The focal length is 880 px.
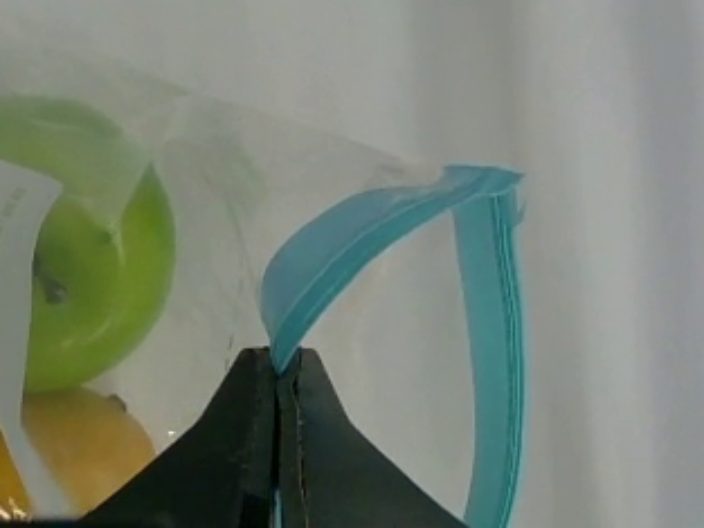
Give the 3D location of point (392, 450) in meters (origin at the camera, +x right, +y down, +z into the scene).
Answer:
(0.017, 0.082, 0.391)

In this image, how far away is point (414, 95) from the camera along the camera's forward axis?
16.13 inches

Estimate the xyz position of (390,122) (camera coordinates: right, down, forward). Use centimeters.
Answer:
(1.7, -6.4, 39.9)

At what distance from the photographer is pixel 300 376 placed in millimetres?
128

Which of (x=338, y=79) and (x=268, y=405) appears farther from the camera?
(x=338, y=79)

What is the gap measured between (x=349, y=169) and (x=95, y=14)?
12.7 centimetres

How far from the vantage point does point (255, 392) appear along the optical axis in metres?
0.12

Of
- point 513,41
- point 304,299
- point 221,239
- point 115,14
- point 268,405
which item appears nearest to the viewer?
point 268,405

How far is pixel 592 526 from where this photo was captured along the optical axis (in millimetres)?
479

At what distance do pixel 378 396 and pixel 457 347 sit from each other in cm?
5.3

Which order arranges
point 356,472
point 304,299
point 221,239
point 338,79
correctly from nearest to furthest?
point 356,472
point 304,299
point 221,239
point 338,79

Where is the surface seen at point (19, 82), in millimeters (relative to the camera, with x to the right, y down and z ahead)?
(-114, -62, 290)

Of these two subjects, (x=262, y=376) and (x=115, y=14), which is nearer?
(x=262, y=376)

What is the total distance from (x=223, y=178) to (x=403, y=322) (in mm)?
110

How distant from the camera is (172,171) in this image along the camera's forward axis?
0.33 metres

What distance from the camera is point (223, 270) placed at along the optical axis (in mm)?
339

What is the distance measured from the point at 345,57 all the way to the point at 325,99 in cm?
2.4

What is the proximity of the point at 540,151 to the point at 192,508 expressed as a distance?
16.10 inches

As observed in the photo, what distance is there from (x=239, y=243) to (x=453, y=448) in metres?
0.15

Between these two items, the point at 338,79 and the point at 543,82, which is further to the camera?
the point at 543,82

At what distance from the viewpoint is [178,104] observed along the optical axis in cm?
33.0

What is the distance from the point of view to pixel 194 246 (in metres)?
0.33

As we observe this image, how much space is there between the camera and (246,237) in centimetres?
34.7
